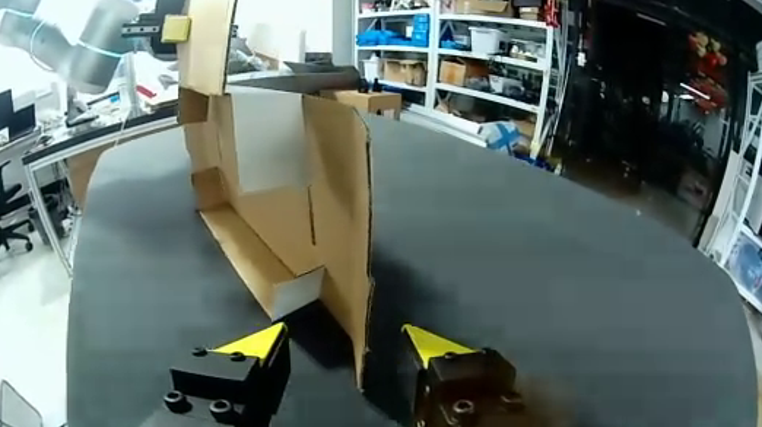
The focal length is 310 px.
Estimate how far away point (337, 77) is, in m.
2.243
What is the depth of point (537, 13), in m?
1.648
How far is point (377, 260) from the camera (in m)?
0.261
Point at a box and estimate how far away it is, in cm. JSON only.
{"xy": [374, 102], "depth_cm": 207.6}
